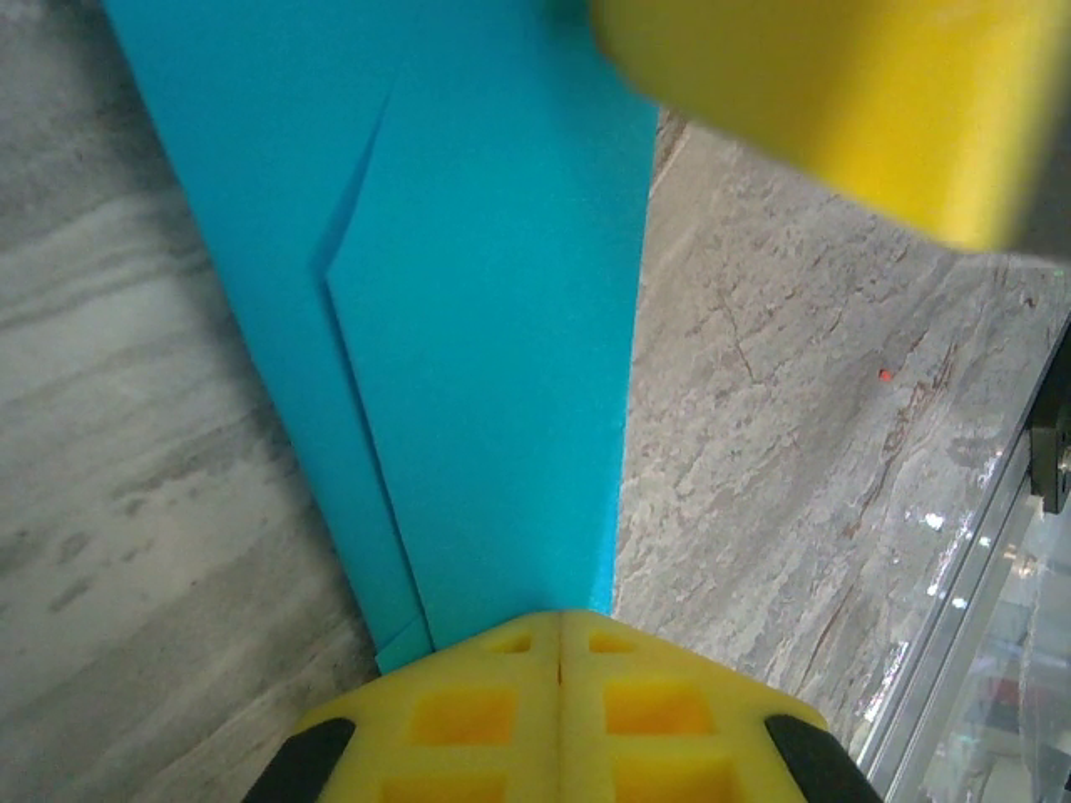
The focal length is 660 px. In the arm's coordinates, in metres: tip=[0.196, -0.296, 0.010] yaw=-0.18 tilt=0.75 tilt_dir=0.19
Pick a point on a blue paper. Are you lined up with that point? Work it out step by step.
Blue paper: at (414, 176)
Where the gripper would land if lowered straight down: (543, 643)
Offset right in the image ~ -0.021 m
Offset up in the image ~ 0.062 m
Image right, in the arm's axes = (cos(yaw), sin(yaw)) = (cos(-0.18), sin(-0.18)) = (0.984, -0.179)
Image up, in the arm's axes = (-sin(yaw), cos(yaw)) = (0.179, 0.984)
Move = offset right * image right + offset up * image up = -0.021 * (0.984, -0.179) + 0.062 * (0.179, 0.984) = (-0.010, 0.065) m
Target = tip + move = (0.196, -0.296) + (-0.010, 0.065) = (0.186, -0.231) m
Distance to move = sqrt((-0.010)**2 + 0.065**2) = 0.066 m
Lined up (within 0.02 m)? 0.066 >= 0.02, so no
